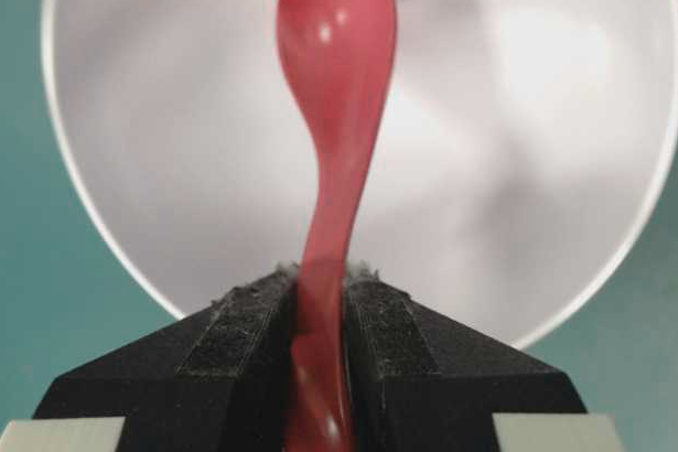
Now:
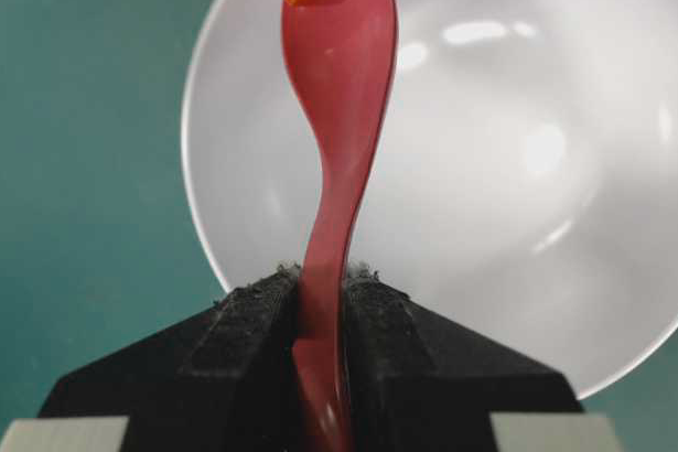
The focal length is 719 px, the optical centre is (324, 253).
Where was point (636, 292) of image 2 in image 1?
[559, 241]
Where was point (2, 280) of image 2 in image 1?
out of view
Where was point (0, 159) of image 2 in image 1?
out of view
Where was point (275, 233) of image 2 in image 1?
[167, 175]
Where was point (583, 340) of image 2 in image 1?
[503, 292]
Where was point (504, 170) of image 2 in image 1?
[421, 104]
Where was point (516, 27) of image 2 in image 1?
out of view
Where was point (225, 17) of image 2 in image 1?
out of view
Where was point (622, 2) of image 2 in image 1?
out of view
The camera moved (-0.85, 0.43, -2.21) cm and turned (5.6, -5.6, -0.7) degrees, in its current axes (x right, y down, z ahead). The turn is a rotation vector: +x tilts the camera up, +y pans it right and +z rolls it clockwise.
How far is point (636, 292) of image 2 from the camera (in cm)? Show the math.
In image 1: (559, 241)
Lens distortion: small
Corrected for the turn = (559, 241) rotated by (-5.6, 5.6, 0.7) degrees = (640, 316)
Disparity in y = 316 − 292 = 24 px
Pixels from centre = 316 − 253 = 63 px
Depth = (focal length × move down − pixels from centre × move ahead) / disparity = (719 × 0.43 − 63 × (-2.21)) / 24 = (309.17 − (-139.23)) / 24 = 448.4 / 24 = 18.7 cm
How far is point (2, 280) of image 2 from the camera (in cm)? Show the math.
In image 1: out of view, so can't triangulate
Estimated depth ≈ 34.6 cm
